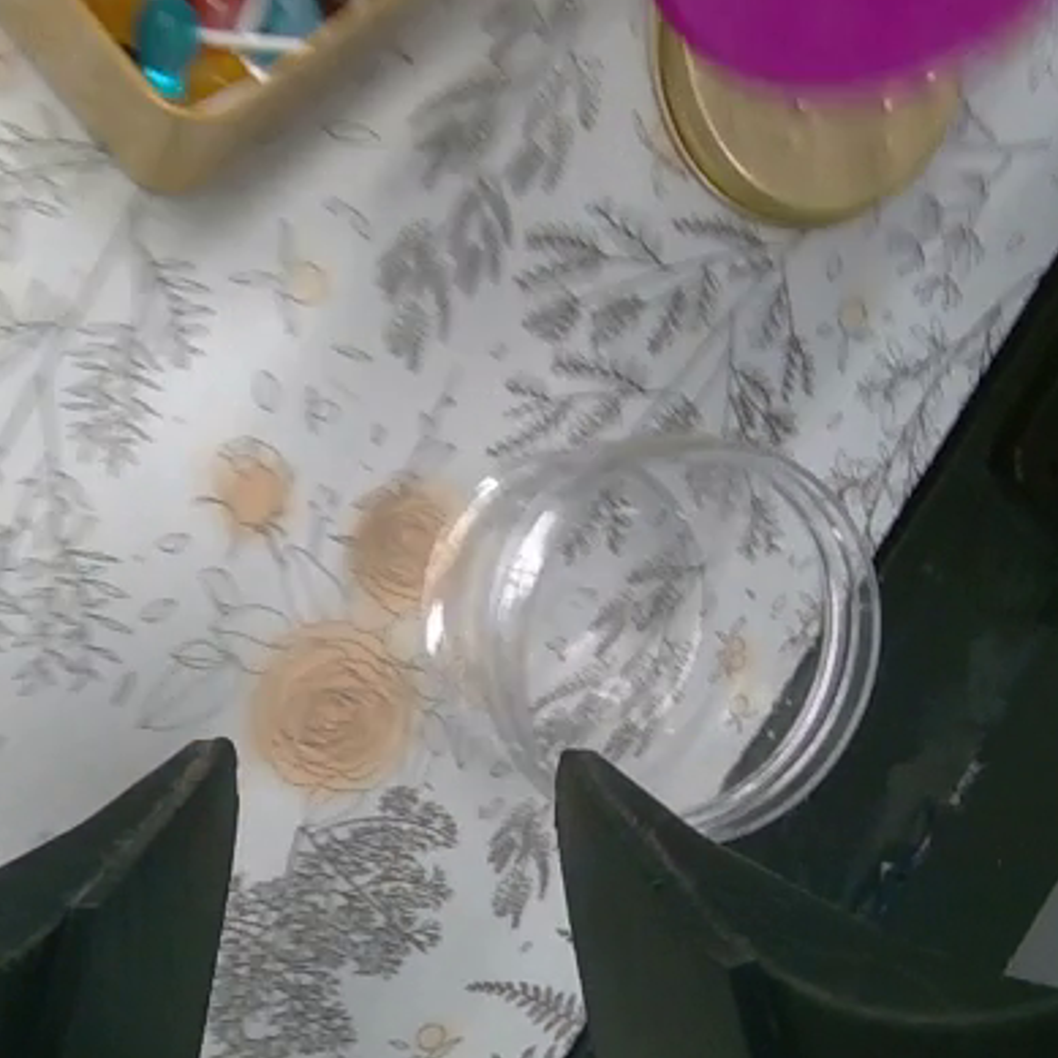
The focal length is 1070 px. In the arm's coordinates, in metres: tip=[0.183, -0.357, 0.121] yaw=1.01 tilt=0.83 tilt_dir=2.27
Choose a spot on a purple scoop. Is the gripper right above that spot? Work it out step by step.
Purple scoop: at (771, 31)
Spot straight below the gripper: (254, 676)
Offset right in the image ≈ 0.010 m
Offset up in the image ≈ 0.074 m
Image right, in the arm's axes = (cos(yaw), sin(yaw)) = (cos(1.01), sin(1.01)) = (0.532, 0.847)
Image up, in the arm's axes = (-sin(yaw), cos(yaw)) = (-0.847, 0.532)
Move = offset right * image right + offset up * image up = 0.010 * (0.532, 0.847) + 0.074 * (-0.847, 0.532) = (-0.057, 0.048) m
Target = tip + move = (0.183, -0.357) + (-0.057, 0.048) = (0.126, -0.309) m
Distance to move = sqrt((-0.057)^2 + 0.048^2) = 0.075 m
Lined up (within 0.02 m)? 0.075 >= 0.02, so no
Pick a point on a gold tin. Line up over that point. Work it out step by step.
Gold tin: at (795, 161)
Spot straight below the gripper: (254, 676)
Offset right in the image ≈ 0.130 m
Offset up in the image ≈ 0.124 m
Image right, in the arm's axes = (cos(yaw), sin(yaw)) = (cos(1.01), sin(1.01)) = (0.532, 0.847)
Image up, in the arm's axes = (-sin(yaw), cos(yaw)) = (-0.847, 0.532)
Move = offset right * image right + offset up * image up = 0.130 * (0.532, 0.847) + 0.124 * (-0.847, 0.532) = (-0.036, 0.176) m
Target = tip + move = (0.183, -0.357) + (-0.036, 0.176) = (0.147, -0.181) m
Distance to move = sqrt((-0.036)^2 + 0.176^2) = 0.180 m
Lined up already (within 0.02 m)? 0.180 >= 0.02, so no
